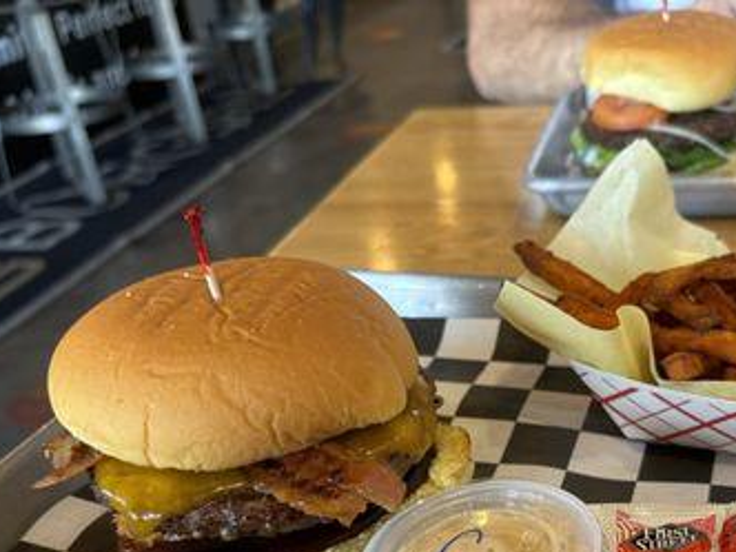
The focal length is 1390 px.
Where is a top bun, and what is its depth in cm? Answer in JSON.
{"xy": [231, 366], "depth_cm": 40.9}
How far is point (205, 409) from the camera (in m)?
0.40
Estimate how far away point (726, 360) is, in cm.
45.3
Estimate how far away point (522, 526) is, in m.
0.41
